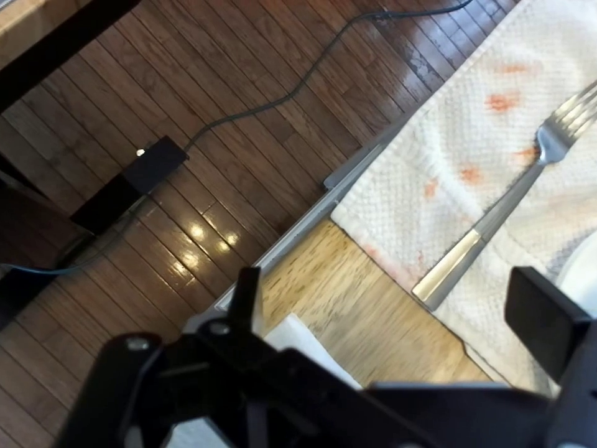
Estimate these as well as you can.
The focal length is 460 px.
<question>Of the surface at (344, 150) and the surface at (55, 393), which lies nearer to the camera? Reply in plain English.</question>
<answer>The surface at (55, 393) is closer.</answer>
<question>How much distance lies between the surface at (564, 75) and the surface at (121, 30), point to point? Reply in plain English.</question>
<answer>About 115.2 centimeters.</answer>
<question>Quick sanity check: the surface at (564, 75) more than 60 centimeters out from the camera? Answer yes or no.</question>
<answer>No</answer>
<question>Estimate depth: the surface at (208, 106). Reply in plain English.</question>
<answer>122.4 centimeters or so.</answer>
